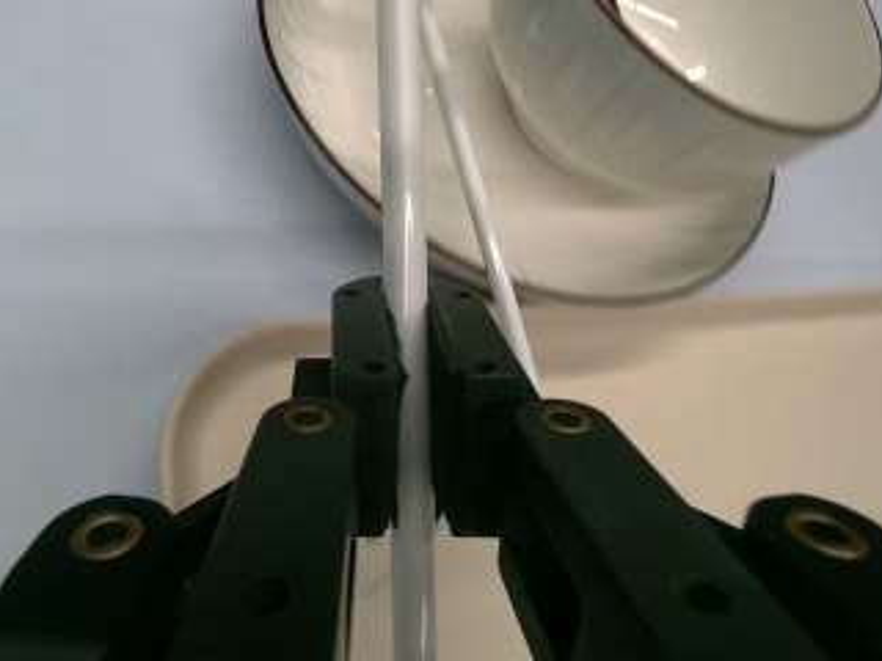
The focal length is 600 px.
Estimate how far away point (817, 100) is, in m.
0.174
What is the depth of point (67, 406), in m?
0.144
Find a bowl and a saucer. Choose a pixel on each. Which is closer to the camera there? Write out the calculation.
Bowl: pixel (671, 95), depth ≈ 14.0 cm
Saucer: pixel (607, 254), depth ≈ 19.7 cm
Depths: 14.0 < 19.7
Closer: bowl
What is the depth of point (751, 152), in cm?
15.1
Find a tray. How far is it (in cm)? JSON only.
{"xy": [745, 386], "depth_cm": 20.1}
